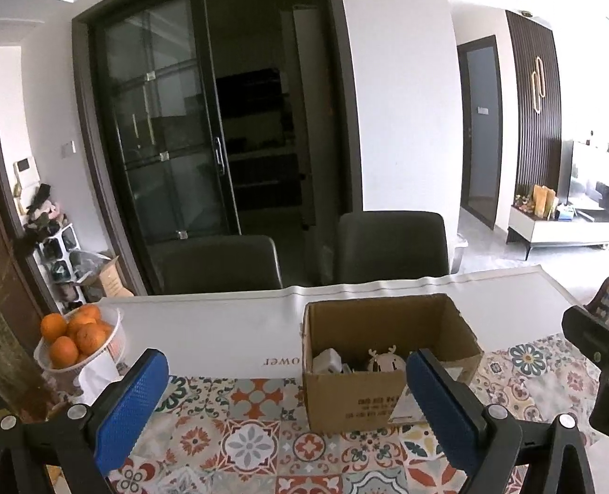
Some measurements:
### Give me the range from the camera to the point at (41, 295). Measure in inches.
54.5 inches

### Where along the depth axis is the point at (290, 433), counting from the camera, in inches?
15.0 inches

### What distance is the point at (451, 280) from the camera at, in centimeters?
71.6 centimeters

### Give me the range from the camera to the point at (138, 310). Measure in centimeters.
70.7 centimeters

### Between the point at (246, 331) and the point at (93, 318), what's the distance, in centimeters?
36.6 centimeters

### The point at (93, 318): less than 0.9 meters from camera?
Yes

